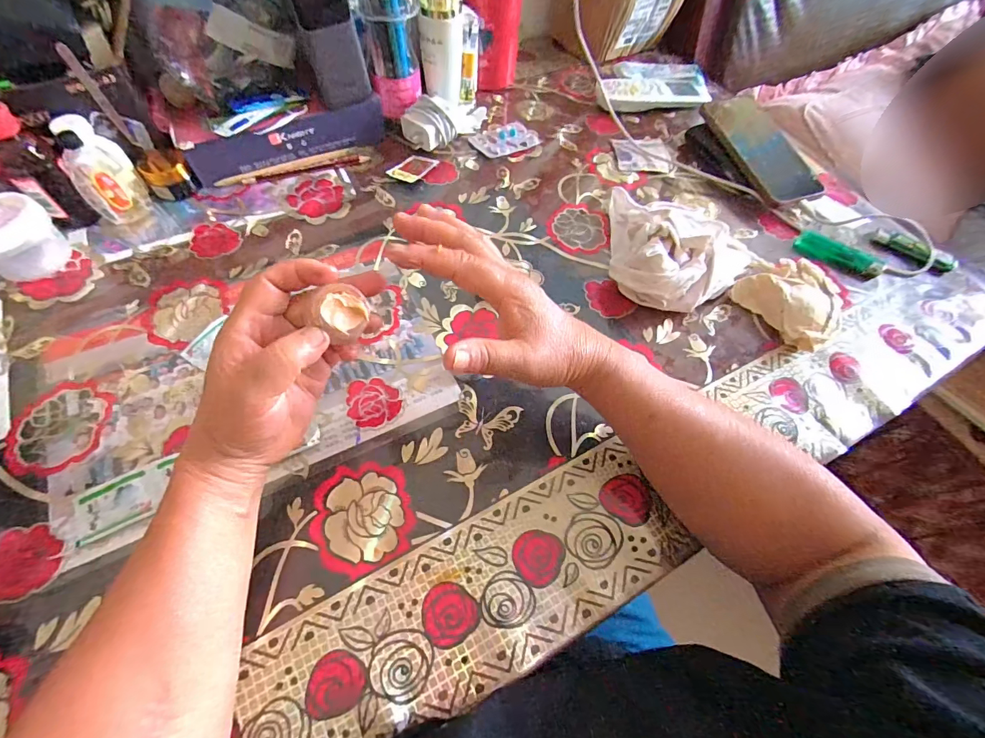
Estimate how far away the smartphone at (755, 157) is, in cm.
50.8
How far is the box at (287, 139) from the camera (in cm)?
48.0
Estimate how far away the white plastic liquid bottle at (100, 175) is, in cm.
41.0
